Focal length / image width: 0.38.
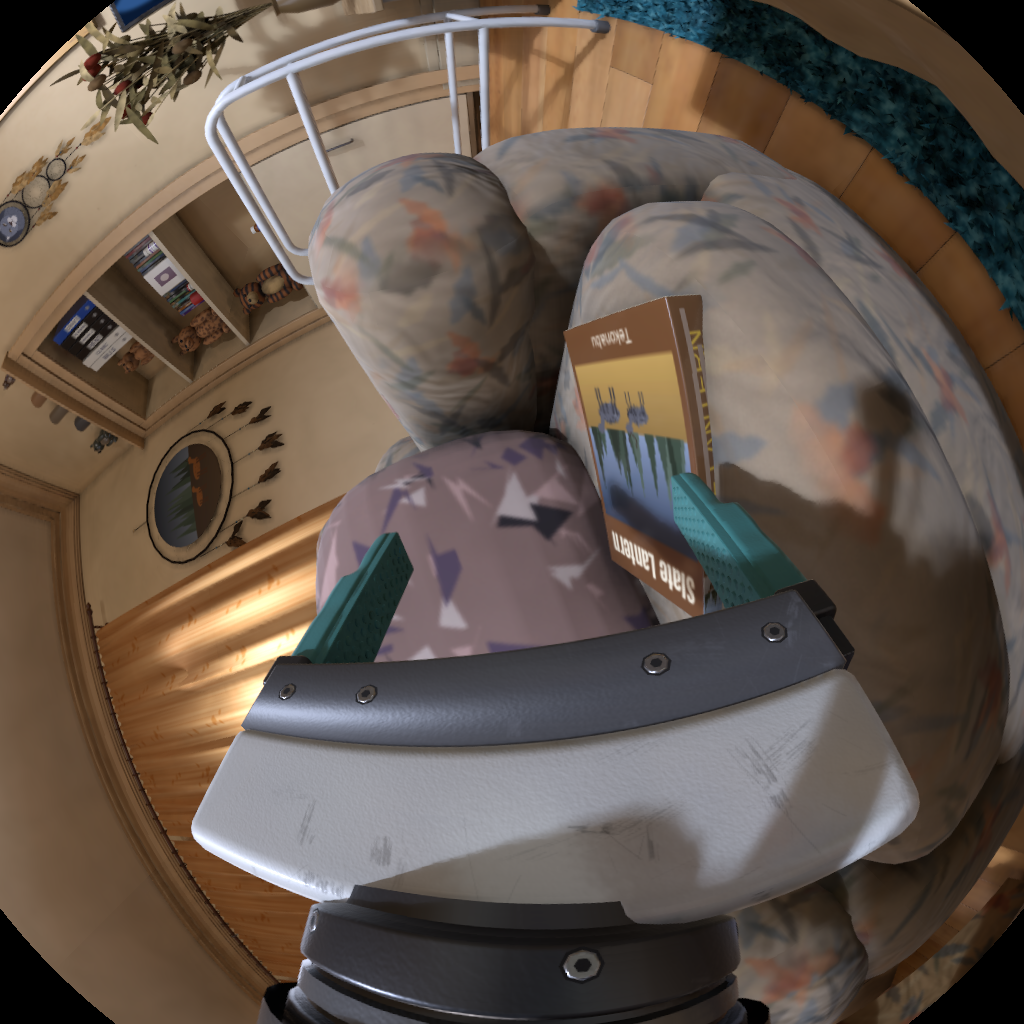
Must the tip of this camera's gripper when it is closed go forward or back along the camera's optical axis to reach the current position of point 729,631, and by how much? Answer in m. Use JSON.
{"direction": "back", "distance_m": 0.097}

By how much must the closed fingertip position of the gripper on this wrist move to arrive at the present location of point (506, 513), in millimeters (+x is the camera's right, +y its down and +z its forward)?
(-13, -4, 168)

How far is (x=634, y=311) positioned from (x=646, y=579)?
0.173 metres

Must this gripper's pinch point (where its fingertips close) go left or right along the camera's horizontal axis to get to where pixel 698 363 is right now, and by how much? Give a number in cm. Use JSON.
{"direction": "right", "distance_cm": 7.7}

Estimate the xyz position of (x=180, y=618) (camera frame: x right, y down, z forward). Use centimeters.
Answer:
(-143.6, 46.1, 121.7)

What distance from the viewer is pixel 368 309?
23.0 cm

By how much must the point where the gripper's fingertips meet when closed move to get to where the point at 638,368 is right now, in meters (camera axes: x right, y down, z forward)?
(0.056, -0.080, 0.033)

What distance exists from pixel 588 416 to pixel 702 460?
103 millimetres

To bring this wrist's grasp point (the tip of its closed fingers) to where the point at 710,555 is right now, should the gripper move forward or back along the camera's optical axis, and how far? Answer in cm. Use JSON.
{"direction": "back", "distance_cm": 4.5}

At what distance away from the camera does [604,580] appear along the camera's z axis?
0.310m

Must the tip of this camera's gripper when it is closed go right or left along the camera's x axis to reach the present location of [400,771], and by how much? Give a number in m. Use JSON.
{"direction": "left", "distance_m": 0.025}

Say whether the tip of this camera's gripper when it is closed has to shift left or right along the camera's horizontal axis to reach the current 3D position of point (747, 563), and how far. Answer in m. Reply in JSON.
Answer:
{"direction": "right", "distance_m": 0.050}

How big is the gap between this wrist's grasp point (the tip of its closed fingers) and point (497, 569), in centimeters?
15.7

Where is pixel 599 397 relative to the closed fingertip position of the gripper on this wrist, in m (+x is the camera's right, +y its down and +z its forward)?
(0.046, -0.078, 0.082)

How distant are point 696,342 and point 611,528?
0.524 feet

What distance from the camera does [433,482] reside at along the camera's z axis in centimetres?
33.3

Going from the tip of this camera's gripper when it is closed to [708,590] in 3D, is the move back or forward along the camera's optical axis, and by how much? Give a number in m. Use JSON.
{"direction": "forward", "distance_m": 0.044}

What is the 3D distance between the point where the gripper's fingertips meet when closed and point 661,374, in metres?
0.097

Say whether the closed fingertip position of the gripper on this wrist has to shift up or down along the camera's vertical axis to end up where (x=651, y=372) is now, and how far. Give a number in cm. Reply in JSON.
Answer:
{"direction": "up", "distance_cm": 7.5}

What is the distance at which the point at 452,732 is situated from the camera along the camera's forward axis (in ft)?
0.171
